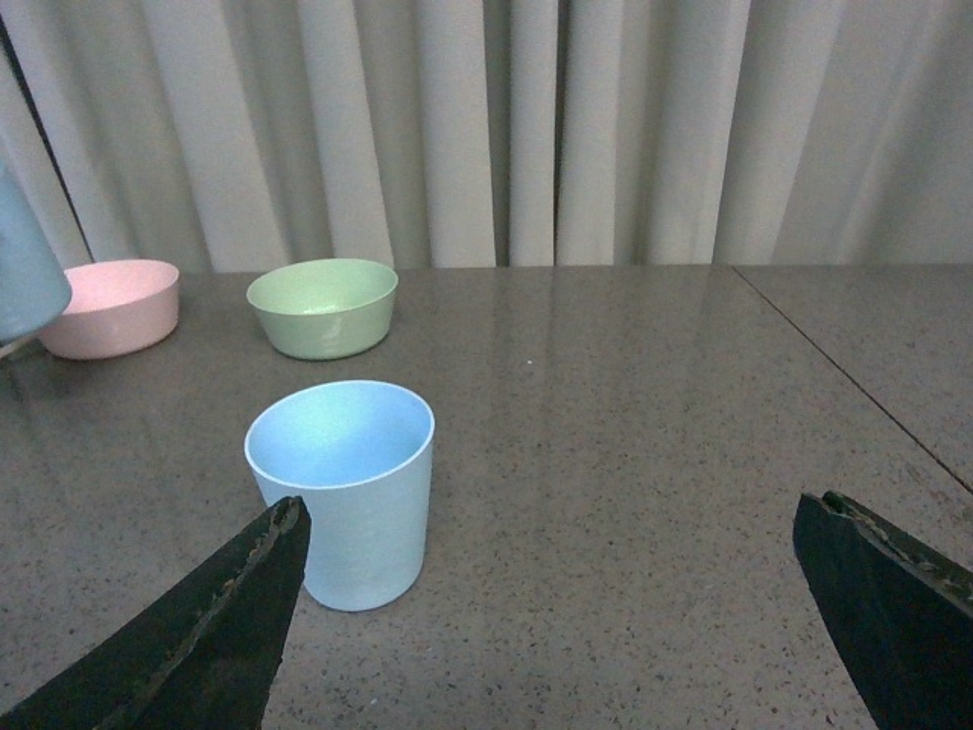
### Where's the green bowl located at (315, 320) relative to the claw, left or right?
Left.

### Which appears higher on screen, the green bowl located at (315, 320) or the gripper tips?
The green bowl located at (315, 320).

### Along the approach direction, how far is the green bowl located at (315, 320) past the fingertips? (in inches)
12.8 inches.

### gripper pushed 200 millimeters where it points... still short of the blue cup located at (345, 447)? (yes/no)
No.

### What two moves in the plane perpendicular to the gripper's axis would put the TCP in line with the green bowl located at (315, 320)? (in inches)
Left by 5.3 inches and down by 4.7 inches.

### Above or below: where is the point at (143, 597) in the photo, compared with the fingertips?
Below.

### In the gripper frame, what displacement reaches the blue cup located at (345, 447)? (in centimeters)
Left by 7.6 centimeters, down by 10.7 centimeters and forward by 15.7 centimeters.

